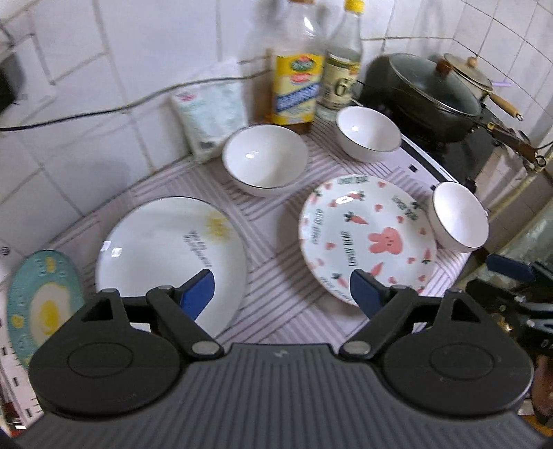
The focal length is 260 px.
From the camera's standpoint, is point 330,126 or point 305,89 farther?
point 330,126

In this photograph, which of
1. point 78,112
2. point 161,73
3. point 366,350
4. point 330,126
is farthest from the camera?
point 330,126

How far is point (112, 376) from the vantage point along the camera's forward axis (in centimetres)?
4.4

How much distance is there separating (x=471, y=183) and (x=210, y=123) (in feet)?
2.16

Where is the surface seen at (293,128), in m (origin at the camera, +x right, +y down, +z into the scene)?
(0.016, -0.171, 0.435)

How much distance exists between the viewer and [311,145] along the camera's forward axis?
453 millimetres

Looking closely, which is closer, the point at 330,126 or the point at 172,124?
the point at 172,124

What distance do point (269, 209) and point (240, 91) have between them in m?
0.19

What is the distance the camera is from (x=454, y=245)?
1.043ft

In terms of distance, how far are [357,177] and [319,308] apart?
0.699 ft

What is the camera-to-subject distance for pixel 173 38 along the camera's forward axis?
228 millimetres

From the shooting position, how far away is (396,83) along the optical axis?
43.5cm

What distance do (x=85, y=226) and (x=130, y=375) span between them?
0.38 metres

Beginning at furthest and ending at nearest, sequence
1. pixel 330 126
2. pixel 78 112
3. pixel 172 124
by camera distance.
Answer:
1. pixel 330 126
2. pixel 172 124
3. pixel 78 112

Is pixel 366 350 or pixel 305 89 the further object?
pixel 305 89

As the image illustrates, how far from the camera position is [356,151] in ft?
1.30

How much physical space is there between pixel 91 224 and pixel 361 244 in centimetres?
41.5

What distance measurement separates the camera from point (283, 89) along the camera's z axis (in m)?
0.35

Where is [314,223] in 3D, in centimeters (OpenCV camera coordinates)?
(4.1, -0.1, 34.5)

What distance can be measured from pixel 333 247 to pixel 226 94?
27.1 centimetres

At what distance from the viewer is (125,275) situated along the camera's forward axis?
0.29 m

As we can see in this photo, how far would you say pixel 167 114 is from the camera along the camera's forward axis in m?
0.30

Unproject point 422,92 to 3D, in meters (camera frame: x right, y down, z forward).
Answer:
(0.277, -0.265, 0.409)
